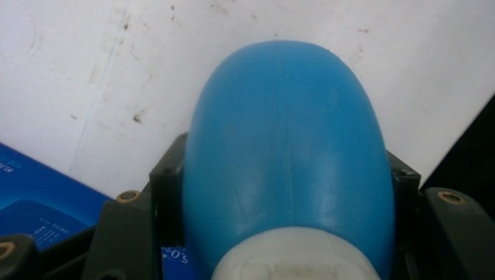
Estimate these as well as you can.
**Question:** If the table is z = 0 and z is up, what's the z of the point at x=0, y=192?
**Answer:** Its height is 5.0 cm.

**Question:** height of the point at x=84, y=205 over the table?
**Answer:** It's 2.5 cm up.

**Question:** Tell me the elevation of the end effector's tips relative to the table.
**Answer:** The drop is 10.9 cm.

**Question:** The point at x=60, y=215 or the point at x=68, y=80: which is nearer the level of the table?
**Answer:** It's the point at x=68, y=80.

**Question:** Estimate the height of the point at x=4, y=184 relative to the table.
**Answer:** Its height is 4.2 cm.

